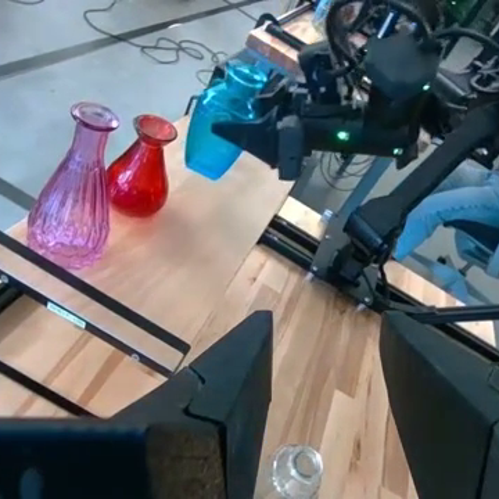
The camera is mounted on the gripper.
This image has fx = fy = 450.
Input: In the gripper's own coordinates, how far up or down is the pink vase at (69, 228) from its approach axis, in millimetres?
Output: Go 57 mm down.
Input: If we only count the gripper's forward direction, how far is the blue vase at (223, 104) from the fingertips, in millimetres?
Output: 412 mm along the approach axis.
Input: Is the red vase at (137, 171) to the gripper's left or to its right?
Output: From what I can see, left.
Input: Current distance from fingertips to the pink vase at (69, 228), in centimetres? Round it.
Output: 35 cm away.
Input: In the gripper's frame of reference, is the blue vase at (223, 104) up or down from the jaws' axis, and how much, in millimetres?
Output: Move 41 mm up.
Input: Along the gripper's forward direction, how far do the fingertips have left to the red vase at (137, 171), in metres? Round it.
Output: 0.37 m ahead.
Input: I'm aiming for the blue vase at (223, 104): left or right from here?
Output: Looks like left.
